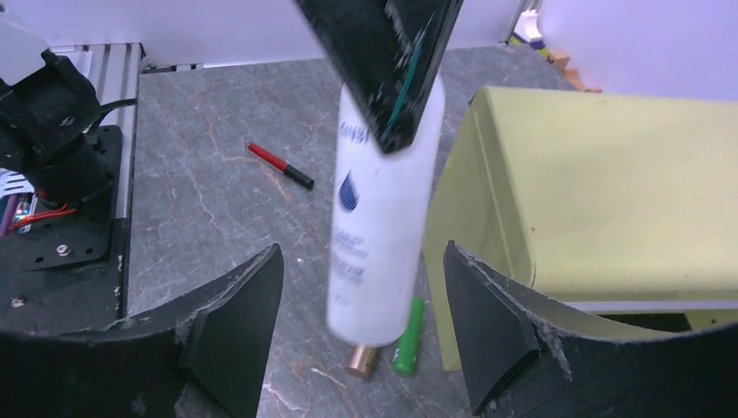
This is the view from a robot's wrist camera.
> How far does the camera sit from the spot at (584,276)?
0.200 meters
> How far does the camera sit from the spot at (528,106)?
0.253 meters
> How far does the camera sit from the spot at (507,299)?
0.090 meters
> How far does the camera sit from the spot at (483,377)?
0.101 meters
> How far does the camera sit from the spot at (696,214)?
0.225 meters
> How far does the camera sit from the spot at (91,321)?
0.323 meters
